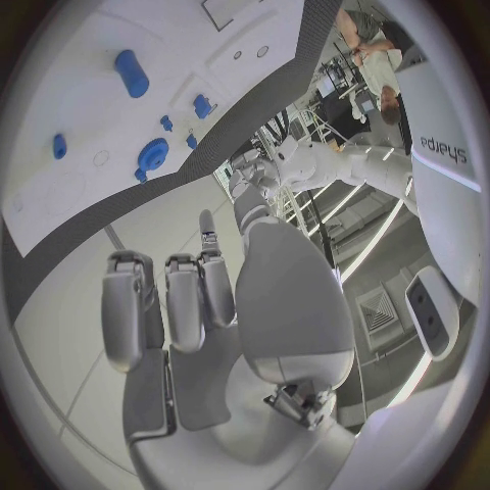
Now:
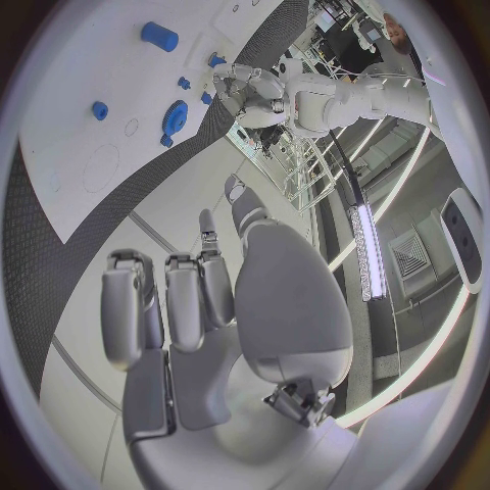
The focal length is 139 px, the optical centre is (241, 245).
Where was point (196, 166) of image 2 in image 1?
[176, 195]
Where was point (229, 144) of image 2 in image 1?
[214, 181]
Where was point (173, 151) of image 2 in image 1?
[148, 184]
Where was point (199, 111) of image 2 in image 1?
[182, 152]
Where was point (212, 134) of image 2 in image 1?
[196, 172]
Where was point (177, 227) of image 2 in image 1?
[146, 251]
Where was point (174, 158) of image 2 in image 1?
[149, 190]
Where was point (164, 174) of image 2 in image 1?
[137, 203]
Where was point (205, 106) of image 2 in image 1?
[189, 149]
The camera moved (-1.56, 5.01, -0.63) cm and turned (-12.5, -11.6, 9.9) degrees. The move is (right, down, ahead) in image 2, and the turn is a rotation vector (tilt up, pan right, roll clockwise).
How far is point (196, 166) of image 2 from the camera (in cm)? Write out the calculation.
Same point in image 1: (176, 195)
Lens distortion: too large to triangulate
Estimated depth ≈ 113.2 cm
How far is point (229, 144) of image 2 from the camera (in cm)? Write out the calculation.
Same point in image 1: (214, 181)
Lens distortion: too large to triangulate
Estimated depth ≈ 127.9 cm
